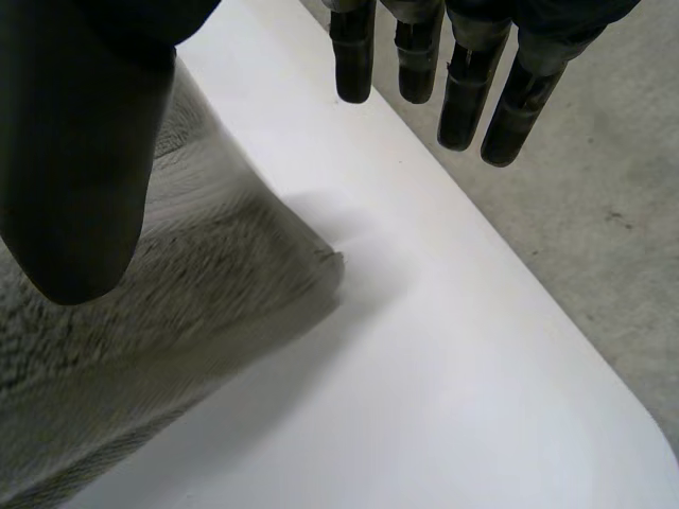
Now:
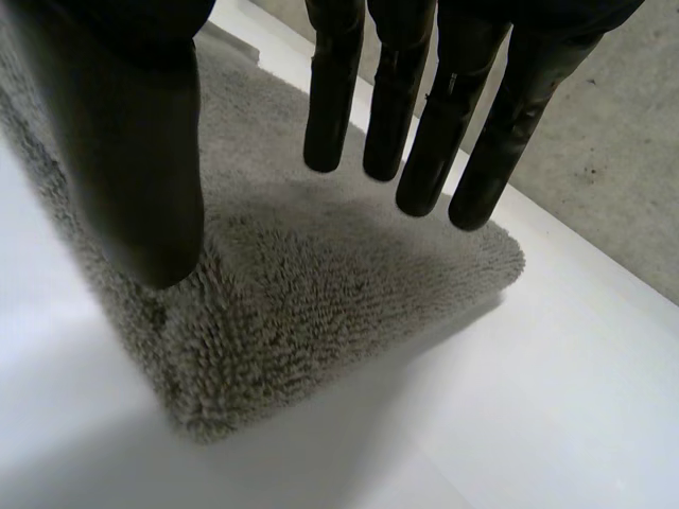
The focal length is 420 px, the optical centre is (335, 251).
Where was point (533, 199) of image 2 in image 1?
[408, 125]
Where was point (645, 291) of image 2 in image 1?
[490, 241]
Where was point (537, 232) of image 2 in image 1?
[383, 159]
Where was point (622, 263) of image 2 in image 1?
[482, 209]
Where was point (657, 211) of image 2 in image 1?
[524, 157]
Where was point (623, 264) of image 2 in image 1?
[482, 211]
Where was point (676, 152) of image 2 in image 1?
[555, 92]
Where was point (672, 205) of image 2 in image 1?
[539, 152]
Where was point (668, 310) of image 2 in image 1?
[505, 264]
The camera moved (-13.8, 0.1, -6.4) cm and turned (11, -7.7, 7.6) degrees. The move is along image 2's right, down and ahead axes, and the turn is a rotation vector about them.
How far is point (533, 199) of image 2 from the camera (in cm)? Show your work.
Same point in image 1: (408, 125)
Lens distortion: small
Corrected for the turn = (408, 125) rotated by (-11, 7.7, -7.6) degrees = (452, 194)
Shift in x = 452 - 533 = -81 px
Pixels from centre = 452 - 335 = 117 px
Depth = (focal length * move right - pixels from centre * move ahead) / shift = (420 * (-13.8) - 117 * (-6.4)) / (-81) = (-5796 - (-748.8)) / (-81) = -5047.2 / (-81) = 62.3 cm
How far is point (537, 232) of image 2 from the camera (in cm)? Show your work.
Same point in image 1: (383, 159)
Lens distortion: small
Corrected for the turn = (383, 159) rotated by (-11, 7.7, -7.6) degrees = (432, 231)
Shift in x = 432 - 537 = -105 px
Pixels from centre = 432 - 335 = 97 px
Depth = (focal length * move right - pixels from centre * move ahead) / shift = (420 * (-13.8) - 97 * (-6.4)) / (-105) = (-5796 - (-620.8)) / (-105) = -5175.2 / (-105) = 49.3 cm
